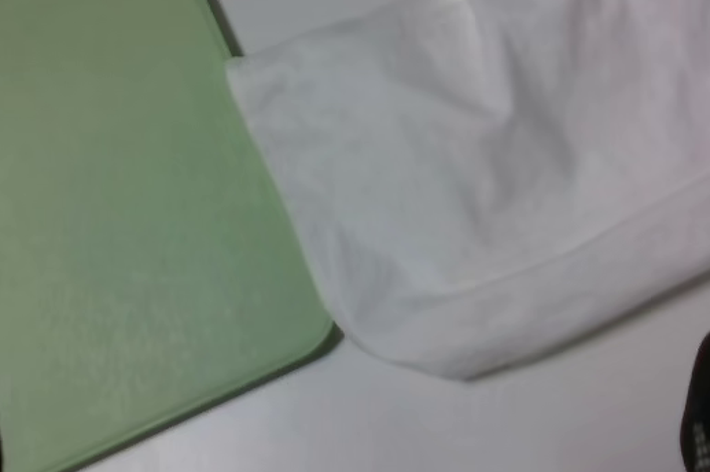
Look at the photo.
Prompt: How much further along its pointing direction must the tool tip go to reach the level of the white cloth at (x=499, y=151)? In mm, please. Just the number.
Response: 326

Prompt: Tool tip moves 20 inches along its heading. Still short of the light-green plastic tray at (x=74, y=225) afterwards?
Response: nope

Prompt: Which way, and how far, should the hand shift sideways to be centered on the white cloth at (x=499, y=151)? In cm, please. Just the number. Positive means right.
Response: +10.2

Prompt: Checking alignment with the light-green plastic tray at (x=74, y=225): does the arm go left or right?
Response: left

